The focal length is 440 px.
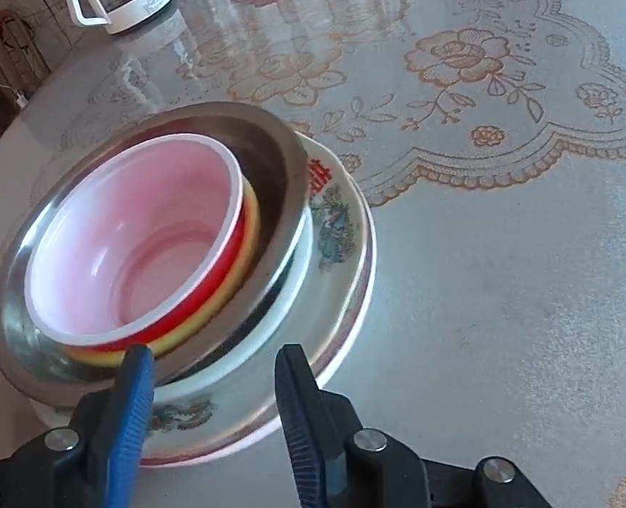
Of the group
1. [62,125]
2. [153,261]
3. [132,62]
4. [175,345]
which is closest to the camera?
[175,345]

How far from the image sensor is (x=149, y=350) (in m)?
0.110

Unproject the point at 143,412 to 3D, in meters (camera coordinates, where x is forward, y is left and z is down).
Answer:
(0.095, 0.039, 0.038)

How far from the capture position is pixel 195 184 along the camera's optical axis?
20.9 centimetres

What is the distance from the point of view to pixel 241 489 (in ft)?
0.562

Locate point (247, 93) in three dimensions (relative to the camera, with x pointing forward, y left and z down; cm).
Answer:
(37.3, 5.4, -14.3)

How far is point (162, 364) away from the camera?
0.142 m

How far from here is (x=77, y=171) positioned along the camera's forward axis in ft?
0.778

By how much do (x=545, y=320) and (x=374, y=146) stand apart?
6.05 inches

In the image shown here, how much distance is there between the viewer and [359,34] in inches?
14.99

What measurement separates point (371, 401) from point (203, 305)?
0.084 metres

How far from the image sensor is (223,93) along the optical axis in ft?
1.270

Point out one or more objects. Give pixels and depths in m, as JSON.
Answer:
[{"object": "flowered plate", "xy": [337, 233], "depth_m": 0.193}, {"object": "steel bowl", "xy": [279, 168], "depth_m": 0.183}]

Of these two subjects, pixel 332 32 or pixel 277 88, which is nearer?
pixel 277 88

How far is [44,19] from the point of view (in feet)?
5.737

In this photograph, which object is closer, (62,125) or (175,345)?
(175,345)

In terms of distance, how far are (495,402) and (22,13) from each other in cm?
254.4

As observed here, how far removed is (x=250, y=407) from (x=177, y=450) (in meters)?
0.034
